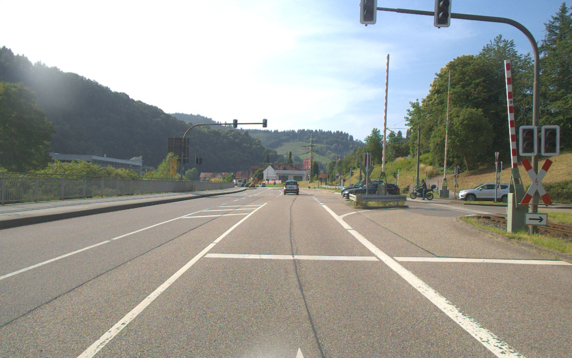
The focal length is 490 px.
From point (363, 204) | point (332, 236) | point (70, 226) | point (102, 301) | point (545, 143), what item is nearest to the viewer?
point (102, 301)

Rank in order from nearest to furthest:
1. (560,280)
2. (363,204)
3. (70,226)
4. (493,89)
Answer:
(560,280)
(70,226)
(363,204)
(493,89)

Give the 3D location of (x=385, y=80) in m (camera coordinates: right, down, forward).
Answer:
(6.04, -5.70, 29.74)

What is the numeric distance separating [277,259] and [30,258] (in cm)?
457

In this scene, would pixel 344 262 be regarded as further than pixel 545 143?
No

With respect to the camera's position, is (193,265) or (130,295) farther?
(193,265)

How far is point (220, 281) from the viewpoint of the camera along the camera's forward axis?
7283 mm

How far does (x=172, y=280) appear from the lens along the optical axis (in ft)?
23.7

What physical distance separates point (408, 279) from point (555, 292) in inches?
78.5

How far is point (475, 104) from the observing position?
2995 inches

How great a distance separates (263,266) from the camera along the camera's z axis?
8.63 metres

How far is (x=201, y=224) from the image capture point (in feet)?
53.3

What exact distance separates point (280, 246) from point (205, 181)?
5166 cm

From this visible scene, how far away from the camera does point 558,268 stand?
8784 mm

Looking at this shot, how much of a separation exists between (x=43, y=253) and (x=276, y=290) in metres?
5.53

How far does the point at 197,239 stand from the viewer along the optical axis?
479 inches

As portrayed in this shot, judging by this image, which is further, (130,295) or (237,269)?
(237,269)

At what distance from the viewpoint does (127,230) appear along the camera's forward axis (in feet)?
46.1

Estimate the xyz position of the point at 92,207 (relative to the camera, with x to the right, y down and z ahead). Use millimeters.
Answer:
(-7997, 1132, 20316)

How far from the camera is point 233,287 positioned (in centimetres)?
687

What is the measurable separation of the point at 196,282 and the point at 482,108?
238 feet

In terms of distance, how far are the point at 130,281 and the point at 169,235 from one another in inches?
230

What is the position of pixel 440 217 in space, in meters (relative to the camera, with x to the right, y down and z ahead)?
(6.50, 1.54, 20.64)
